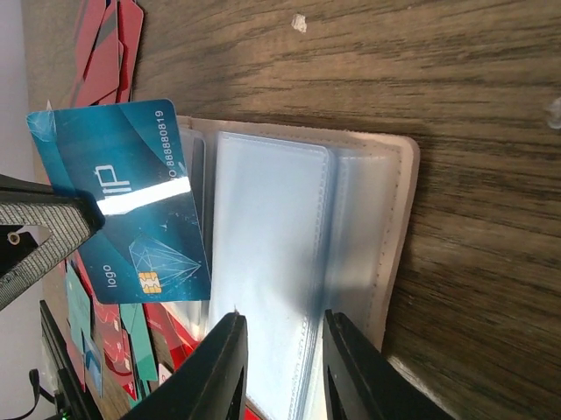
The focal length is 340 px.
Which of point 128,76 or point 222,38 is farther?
point 128,76

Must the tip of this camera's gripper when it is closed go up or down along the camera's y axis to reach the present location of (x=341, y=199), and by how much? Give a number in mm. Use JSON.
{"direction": "up", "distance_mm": 37}

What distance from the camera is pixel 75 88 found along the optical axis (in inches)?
12.00

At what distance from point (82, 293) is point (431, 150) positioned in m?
0.372

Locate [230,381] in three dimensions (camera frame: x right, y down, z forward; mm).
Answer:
(-11, 37, 74)

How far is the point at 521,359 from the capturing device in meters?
0.071

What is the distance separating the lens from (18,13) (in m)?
0.536

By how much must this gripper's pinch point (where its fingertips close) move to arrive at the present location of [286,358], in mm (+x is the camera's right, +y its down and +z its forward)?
(1, 13, 13)

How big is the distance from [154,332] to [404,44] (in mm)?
214

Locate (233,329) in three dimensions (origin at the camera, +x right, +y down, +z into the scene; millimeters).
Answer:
(-11, 29, 82)

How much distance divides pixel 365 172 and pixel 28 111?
26.58 inches

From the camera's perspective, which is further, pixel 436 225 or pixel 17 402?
pixel 17 402

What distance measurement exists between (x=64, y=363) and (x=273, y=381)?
498mm

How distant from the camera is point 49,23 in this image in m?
0.368

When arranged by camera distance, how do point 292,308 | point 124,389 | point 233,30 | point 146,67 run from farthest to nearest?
1. point 124,389
2. point 146,67
3. point 233,30
4. point 292,308

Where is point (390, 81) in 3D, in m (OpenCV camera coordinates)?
(0.029, -0.033, 0.087)

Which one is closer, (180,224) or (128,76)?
(180,224)

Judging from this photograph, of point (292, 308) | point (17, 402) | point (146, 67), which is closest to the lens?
point (292, 308)

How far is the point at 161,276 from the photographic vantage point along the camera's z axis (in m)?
0.145

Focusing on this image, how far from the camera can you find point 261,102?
0.125m

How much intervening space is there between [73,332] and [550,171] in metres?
0.487

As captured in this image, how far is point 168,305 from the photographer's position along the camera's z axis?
186mm

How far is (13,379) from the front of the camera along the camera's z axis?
0.643 meters

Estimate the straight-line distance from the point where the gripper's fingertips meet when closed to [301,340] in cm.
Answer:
1.0

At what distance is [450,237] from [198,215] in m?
0.098

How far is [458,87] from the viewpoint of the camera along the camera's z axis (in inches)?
2.98

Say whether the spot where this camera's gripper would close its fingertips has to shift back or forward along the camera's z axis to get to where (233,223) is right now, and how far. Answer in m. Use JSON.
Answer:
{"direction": "forward", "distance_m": 0.026}
